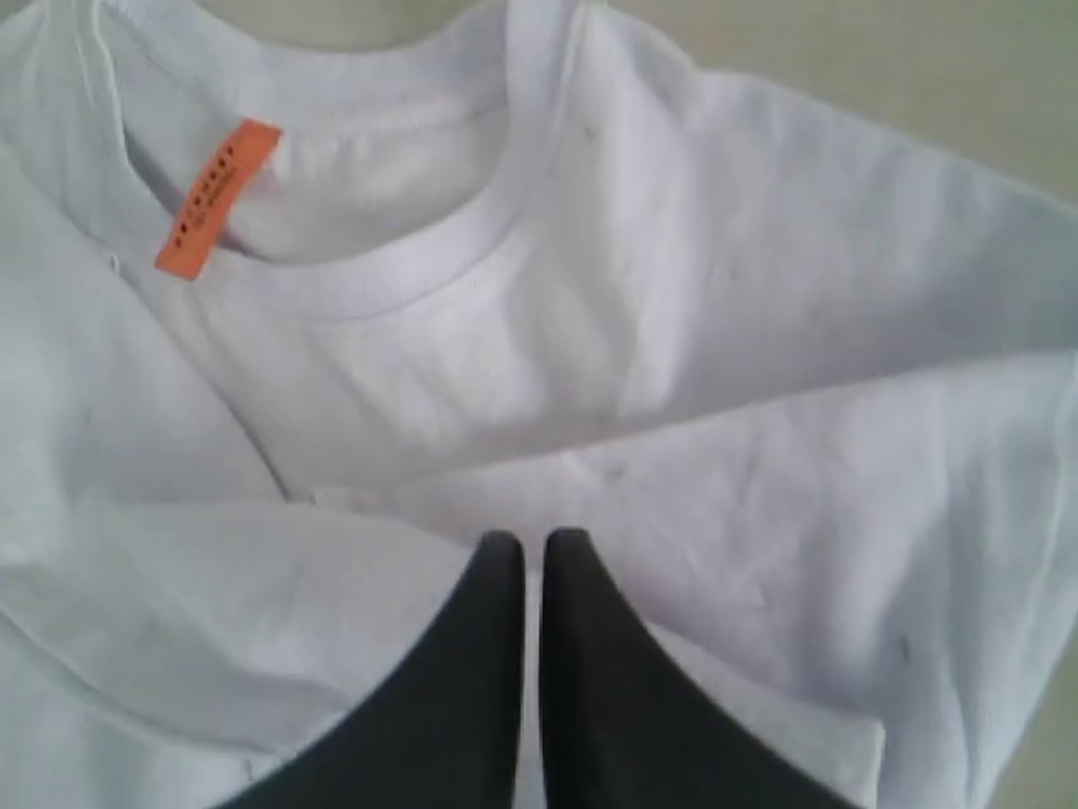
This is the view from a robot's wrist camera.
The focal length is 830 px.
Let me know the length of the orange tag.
Roughly 5.3 cm.
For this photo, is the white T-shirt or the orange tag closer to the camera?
The white T-shirt.
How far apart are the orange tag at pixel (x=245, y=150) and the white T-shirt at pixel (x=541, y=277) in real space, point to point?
Roughly 10.9 cm.
